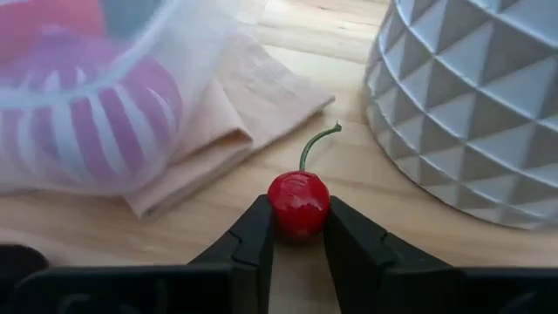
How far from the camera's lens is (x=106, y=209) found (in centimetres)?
10.1

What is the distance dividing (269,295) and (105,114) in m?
0.074

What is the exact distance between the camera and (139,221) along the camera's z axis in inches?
3.92

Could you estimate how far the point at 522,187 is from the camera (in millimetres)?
94

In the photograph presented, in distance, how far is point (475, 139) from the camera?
94 millimetres

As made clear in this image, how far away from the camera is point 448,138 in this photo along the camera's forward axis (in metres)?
0.102

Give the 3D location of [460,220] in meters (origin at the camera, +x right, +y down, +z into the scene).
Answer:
(0.074, 0.024, 0.114)

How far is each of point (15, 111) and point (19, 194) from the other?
41mm

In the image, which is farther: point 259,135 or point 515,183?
point 259,135

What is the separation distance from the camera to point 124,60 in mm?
85

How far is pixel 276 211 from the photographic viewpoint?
0.093 metres

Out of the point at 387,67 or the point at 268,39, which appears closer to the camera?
the point at 387,67

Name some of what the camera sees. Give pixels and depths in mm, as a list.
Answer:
- small red cherry (298,202): 91 mm
- stem (303,160): 122 mm
- plant pot (471,105): 90 mm
- pale pink sheet (236,105): 137 mm

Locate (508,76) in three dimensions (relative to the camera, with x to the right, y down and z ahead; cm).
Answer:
(6.5, -2.3, 7.9)

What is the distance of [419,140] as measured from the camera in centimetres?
11.3

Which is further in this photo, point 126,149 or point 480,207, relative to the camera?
point 480,207

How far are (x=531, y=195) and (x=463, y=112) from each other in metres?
0.037

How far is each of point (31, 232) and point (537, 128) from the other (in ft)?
0.525
